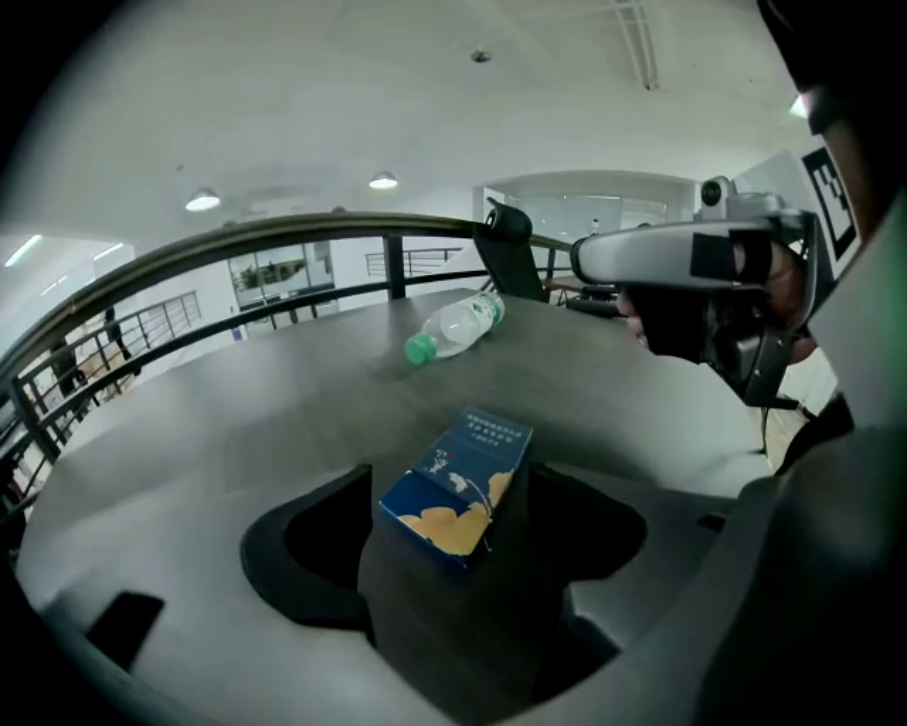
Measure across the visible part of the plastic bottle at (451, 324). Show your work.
Real size ~ 6.3 cm
Endpoints: (443, 307), (464, 349)
Size in pixels = sqrt((464 - 443)**2 + (349 - 307)**2) = 47 px
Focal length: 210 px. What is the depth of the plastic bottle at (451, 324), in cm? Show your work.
Depth = focal length * real size / size in pixels = 210 * 6.3 / 47 = 28.1 cm
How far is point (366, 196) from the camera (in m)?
4.946
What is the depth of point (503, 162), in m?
2.928
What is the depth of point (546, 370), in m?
0.260
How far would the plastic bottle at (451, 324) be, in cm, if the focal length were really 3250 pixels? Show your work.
Depth = focal length * real size / size in pixels = 3250 * 6.3 / 47 = 435.6 cm
